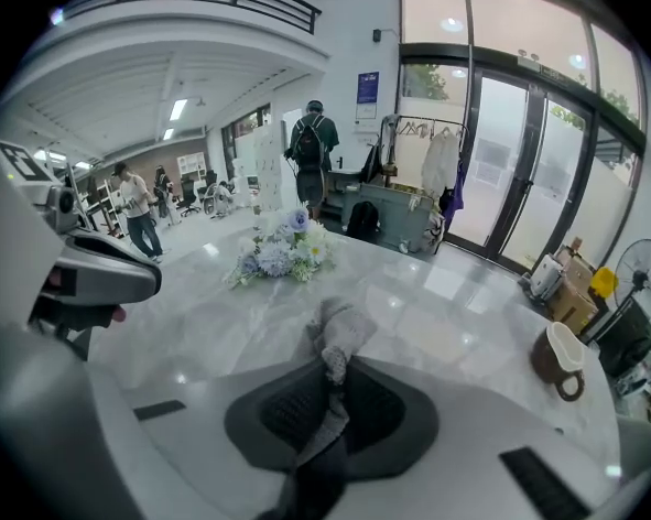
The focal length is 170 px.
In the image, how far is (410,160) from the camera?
1.913 metres

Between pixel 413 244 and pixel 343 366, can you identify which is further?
pixel 413 244

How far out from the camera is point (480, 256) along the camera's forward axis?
182.8cm

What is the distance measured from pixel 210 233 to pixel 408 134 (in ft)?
12.072

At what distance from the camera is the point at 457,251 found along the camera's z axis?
193.8 centimetres

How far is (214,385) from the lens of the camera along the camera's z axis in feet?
0.482

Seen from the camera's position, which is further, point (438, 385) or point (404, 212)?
point (404, 212)

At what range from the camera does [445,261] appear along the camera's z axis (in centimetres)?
174.5

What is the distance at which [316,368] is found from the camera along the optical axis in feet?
0.260

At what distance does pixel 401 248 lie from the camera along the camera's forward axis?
72.02 inches

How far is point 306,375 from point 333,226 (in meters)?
2.360

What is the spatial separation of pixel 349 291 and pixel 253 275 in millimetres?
179

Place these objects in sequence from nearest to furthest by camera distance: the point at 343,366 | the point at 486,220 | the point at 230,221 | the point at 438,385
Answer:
the point at 343,366, the point at 438,385, the point at 486,220, the point at 230,221

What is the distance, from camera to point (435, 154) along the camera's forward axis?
5.101 ft

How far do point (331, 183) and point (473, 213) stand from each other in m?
2.079

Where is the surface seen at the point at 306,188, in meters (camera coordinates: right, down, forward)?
(-0.220, -0.824, 1.866)

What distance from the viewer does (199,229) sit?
316.3cm

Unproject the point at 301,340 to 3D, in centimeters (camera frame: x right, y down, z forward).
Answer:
(-3.3, 10.6, 20.4)

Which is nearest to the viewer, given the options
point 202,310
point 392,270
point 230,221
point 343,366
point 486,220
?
point 343,366

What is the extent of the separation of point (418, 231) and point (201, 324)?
2.009m

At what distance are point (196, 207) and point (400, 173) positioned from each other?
215.20 inches

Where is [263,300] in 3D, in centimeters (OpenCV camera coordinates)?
(-10.4, 6.6, 26.6)

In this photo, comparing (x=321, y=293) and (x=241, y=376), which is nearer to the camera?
(x=241, y=376)
